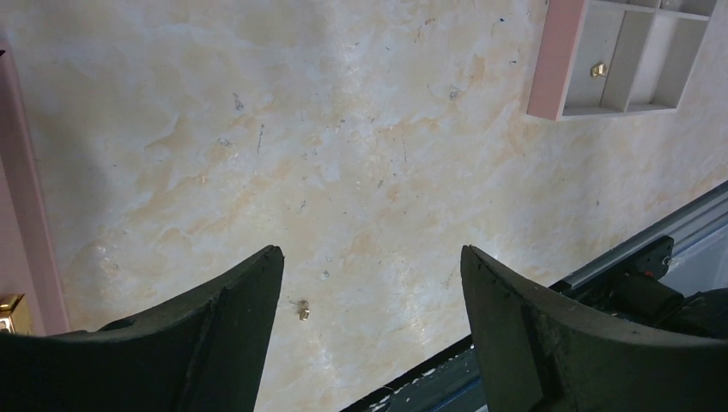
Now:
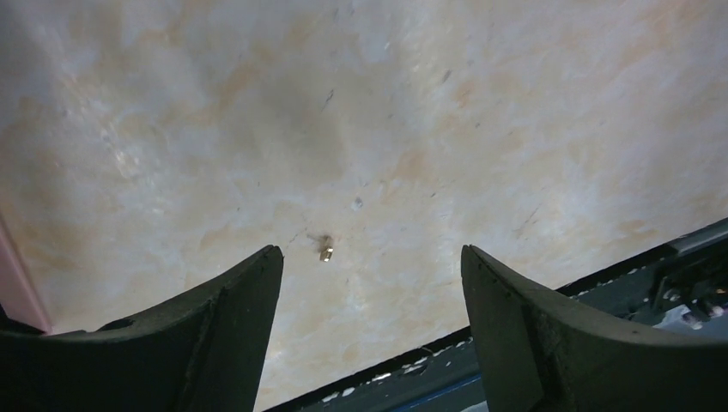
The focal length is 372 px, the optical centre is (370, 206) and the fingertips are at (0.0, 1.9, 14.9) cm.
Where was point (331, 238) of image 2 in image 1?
[307, 302]
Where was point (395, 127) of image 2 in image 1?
[348, 220]
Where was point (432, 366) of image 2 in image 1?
[394, 403]
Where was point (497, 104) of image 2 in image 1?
[416, 197]
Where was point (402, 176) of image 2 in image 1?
[355, 252]
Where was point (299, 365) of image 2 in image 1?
[284, 411]
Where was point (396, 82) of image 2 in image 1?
[346, 192]
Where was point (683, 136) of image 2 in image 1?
[549, 204]
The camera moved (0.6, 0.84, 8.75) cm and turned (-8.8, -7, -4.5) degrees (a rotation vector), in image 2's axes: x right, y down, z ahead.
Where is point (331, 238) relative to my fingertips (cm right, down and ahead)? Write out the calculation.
In image 1: (307, 302)
Lens distortion: small
Without the rotation = (307, 302) rotated by (8.8, 7, 4.5) degrees = (349, 239)
Disparity in x = 349 - 331 = 18 px
Pixels from centre = 349 - 370 = -21 px
Depth = (focal length * move right - pixels from centre * move ahead) / disparity = (372 * 0.6 - (-21) * 8.75) / 18 = (223.2 - (-183.75)) / 18 = 406.95 / 18 = 22.6 cm
Right of the camera = (x - centre x) * depth / focal length = (331 - 370) * 22.6 / 372 = -2.4 cm
Down from the camera = (y - centre y) * depth / focal length = (238 - 206) * 22.6 / 372 = 1.9 cm
Offset = (right, down, depth) - fingertips = (-2.4, 1.9, 22.6) - (0.0, 1.9, 14.9) = (-2.4, 0.0, 7.7) cm
Between the fingers? no
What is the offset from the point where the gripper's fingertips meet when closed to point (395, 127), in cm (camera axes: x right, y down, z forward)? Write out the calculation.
In image 1: (348, 220)
Lens distortion: small
Without the rotation = (348, 220) rotated by (8.8, 7, 4.5) degrees = (395, 163)
Disparity in y = 163 - 127 = 36 px
Pixels from centre = 163 - 206 = -43 px
Depth = (focal length * move down - pixels from centre * move ahead) / disparity = (372 * 0.84 - (-43) * 8.75) / 36 = (312.48 - (-376.25)) / 36 = 688.73 / 36 = 19.1 cm
Right of the camera = (x - centre x) * depth / focal length = (395 - 370) * 19.1 / 372 = 1.3 cm
Down from the camera = (y - centre y) * depth / focal length = (127 - 206) * 19.1 / 372 = -4.1 cm
Offset = (right, down, depth) - fingertips = (1.3, -4.1, 19.1) - (0.0, 1.9, 14.9) = (1.3, -6.0, 4.2) cm
Between the fingers? no
